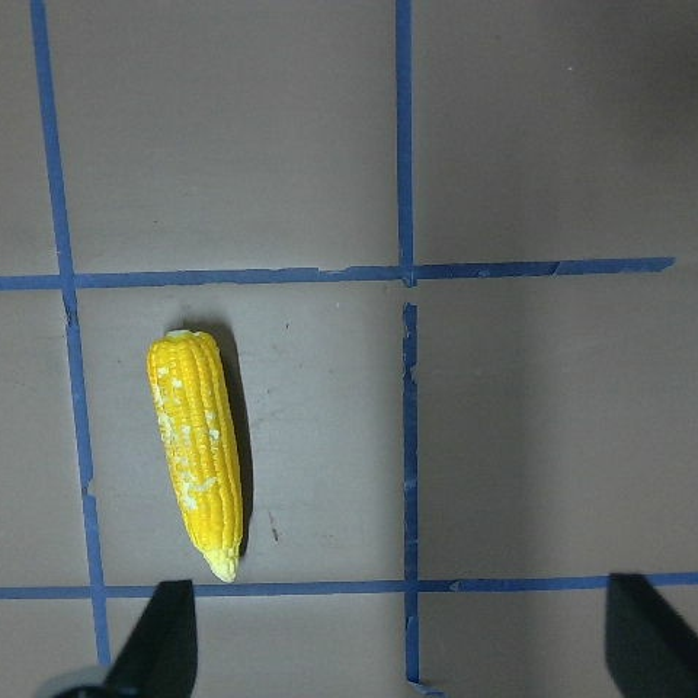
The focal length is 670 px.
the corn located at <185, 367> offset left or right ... Left 12 centimeters.
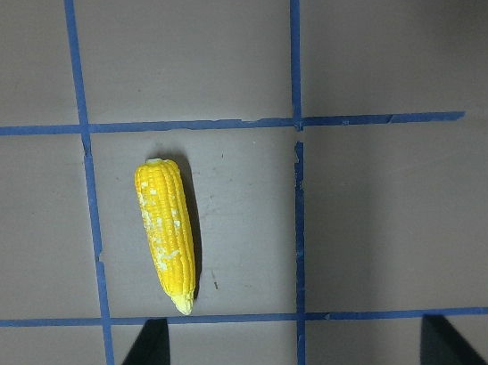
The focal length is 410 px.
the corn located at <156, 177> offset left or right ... Left 12 centimeters.
